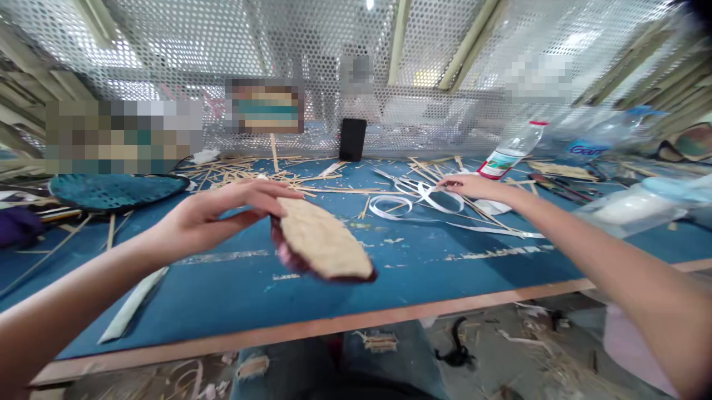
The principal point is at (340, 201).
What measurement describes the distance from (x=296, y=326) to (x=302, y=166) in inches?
19.40

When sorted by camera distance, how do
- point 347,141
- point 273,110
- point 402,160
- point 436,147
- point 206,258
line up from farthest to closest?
1. point 436,147
2. point 402,160
3. point 347,141
4. point 273,110
5. point 206,258

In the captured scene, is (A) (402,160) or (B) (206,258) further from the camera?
(A) (402,160)

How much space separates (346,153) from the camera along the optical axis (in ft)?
1.869

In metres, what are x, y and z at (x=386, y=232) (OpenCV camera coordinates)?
(0.088, 0.078, 0.336)

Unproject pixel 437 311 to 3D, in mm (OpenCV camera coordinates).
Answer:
(127, 188, 228)

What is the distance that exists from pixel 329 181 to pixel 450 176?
11.59 inches

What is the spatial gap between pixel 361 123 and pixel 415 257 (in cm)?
50.2

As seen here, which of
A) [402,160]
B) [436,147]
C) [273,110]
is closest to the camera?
[273,110]

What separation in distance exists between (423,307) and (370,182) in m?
0.364

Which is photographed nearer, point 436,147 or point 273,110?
point 273,110

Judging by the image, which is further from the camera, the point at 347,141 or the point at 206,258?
the point at 347,141

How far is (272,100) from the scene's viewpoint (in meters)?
0.445

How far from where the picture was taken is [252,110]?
1.392 ft

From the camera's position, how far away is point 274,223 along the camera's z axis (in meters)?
0.167

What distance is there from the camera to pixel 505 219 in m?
0.389

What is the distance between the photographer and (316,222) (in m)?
0.242

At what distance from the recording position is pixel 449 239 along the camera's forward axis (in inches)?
13.04

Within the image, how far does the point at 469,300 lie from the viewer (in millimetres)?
243

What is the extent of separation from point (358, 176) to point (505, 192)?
320mm

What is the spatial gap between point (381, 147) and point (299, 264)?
71.1cm

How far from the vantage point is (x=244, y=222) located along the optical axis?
0.564ft

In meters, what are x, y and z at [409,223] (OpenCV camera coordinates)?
(0.143, 0.058, 0.361)
